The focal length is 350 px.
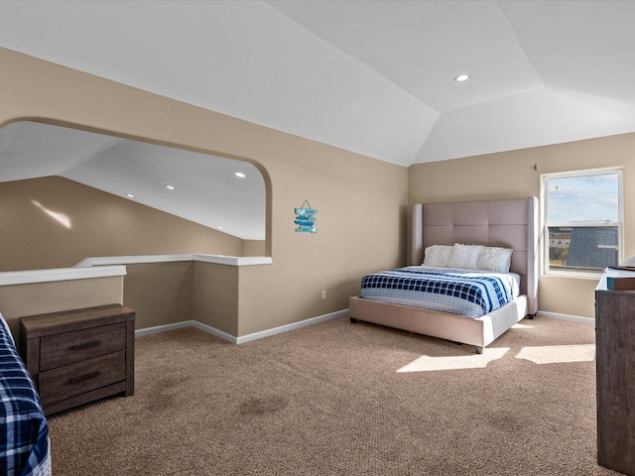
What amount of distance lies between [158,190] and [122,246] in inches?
93.8

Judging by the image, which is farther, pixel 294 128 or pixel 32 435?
pixel 294 128

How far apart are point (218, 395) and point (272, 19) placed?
8.90ft

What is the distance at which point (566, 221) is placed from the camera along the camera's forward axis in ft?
14.8

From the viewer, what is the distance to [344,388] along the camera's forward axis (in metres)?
2.54

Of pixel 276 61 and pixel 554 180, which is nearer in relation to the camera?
pixel 276 61

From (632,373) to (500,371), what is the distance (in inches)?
51.9

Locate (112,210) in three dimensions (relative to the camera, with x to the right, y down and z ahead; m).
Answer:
(-5.01, -0.67, 8.54)

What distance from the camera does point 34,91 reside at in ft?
7.60

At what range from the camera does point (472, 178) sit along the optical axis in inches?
203

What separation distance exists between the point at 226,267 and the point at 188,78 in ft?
6.00

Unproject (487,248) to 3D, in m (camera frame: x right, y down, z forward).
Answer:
(2.27, 0.14, 4.66)

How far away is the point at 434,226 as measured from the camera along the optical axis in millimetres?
5340

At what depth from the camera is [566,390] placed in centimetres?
249

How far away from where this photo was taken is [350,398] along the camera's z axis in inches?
94.0

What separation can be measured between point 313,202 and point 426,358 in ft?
6.93

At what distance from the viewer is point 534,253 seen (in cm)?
443

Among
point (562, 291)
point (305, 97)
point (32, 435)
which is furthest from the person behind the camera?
point (562, 291)

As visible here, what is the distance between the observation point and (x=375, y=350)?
333cm

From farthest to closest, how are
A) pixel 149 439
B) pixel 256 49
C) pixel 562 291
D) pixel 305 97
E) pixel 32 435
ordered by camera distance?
pixel 562 291 > pixel 305 97 > pixel 256 49 > pixel 149 439 > pixel 32 435

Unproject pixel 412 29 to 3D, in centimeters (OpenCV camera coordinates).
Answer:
(71, -158, 263)

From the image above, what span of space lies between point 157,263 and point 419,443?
10.7 feet
